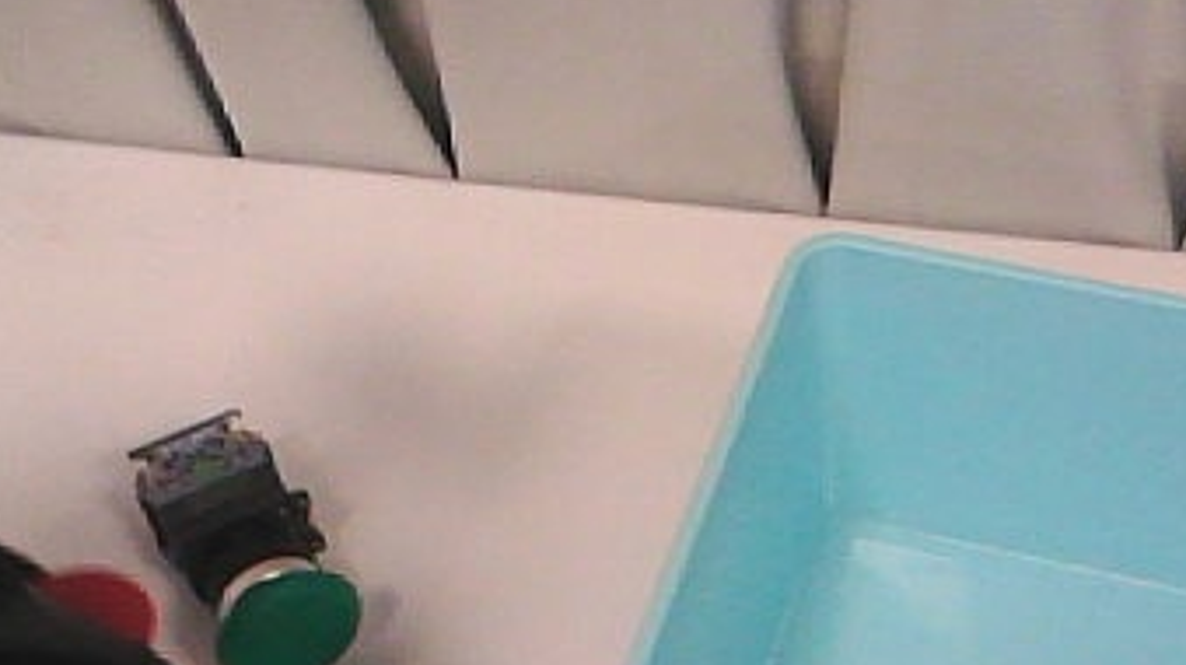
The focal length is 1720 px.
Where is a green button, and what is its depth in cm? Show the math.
Pixel: (292, 621)
Endpoints: (218, 628), (355, 628)
Span in pixels = 355 - 218 = 137 px
True span ≈ 3.6 cm
Distance from the camera = focal length × true span / span in pixels = 1720 × 3.6 / 137 = 45.2 cm
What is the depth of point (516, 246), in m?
0.570
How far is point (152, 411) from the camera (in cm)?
52.6
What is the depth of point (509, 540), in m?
0.494
